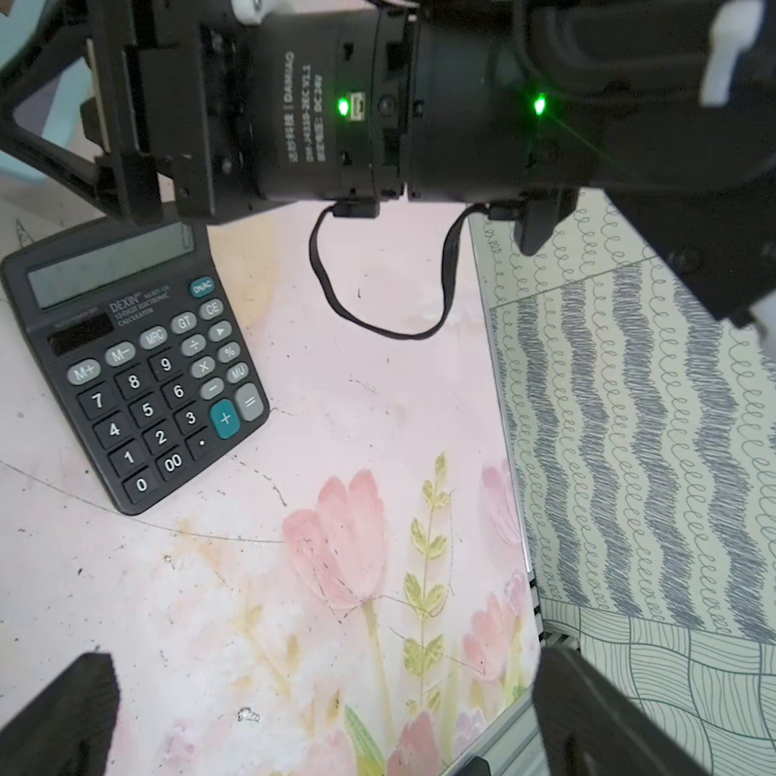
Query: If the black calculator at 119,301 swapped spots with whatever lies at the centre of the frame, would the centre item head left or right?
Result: left
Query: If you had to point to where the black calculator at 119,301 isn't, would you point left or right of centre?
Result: right
